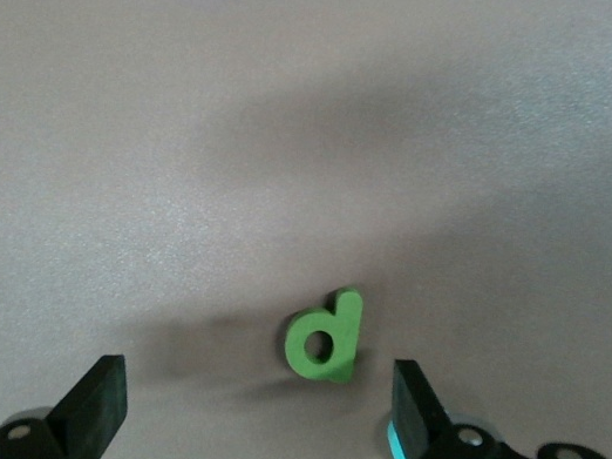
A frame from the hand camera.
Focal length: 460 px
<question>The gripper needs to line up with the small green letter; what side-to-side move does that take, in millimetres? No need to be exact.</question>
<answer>right 28 mm</answer>
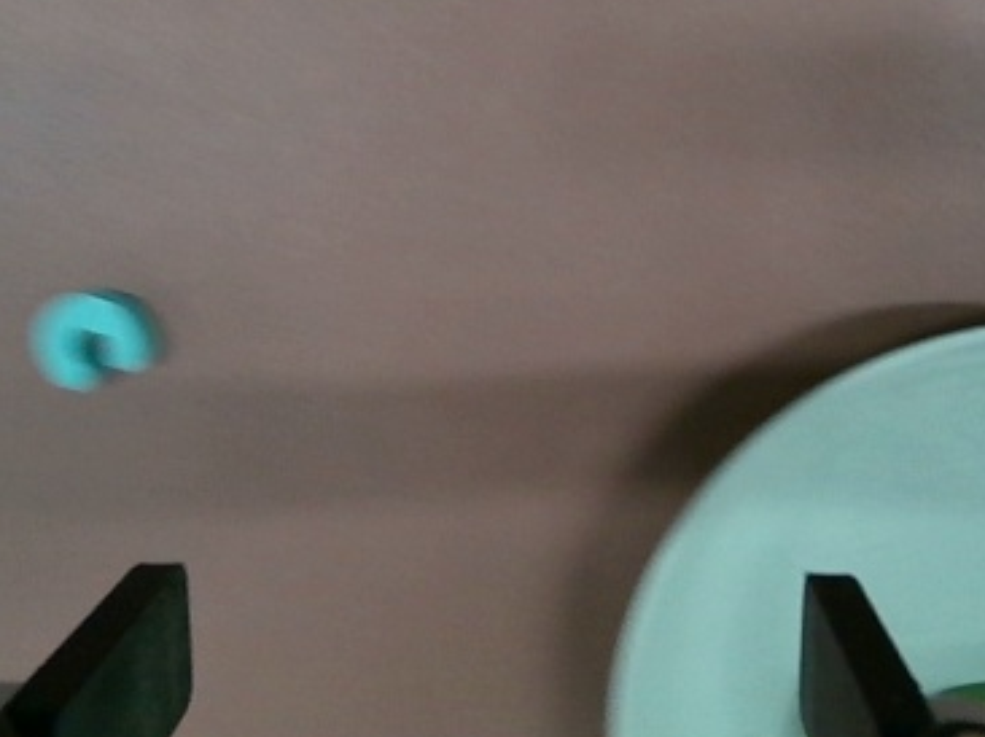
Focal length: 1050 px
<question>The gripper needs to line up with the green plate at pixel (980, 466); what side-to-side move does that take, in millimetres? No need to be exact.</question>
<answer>right 112 mm</answer>
